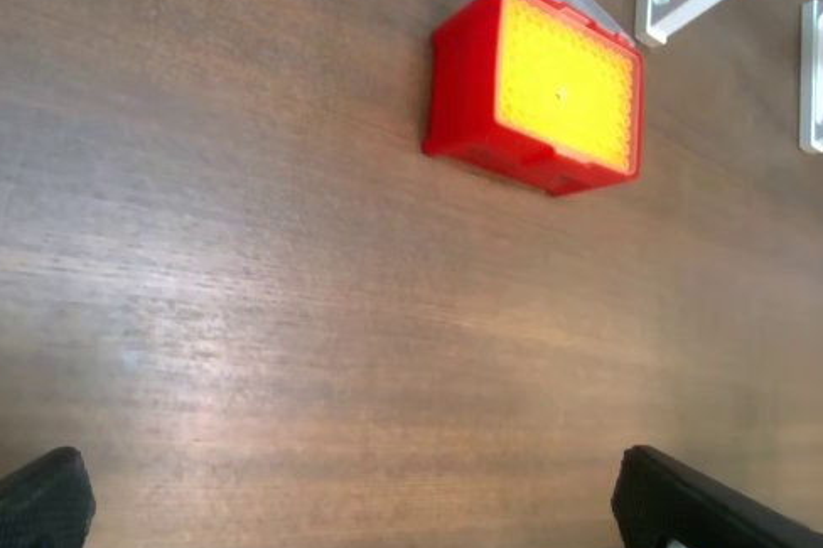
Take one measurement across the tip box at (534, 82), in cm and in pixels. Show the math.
Actual size ≈ 13.8 cm
Edge pixels: (431, 74), (645, 91)
Size in the image = √((645 - 431)² + (91 - 74)²) = 215 px
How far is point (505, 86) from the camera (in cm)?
28.5
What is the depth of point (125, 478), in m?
0.237
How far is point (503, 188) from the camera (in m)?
0.359
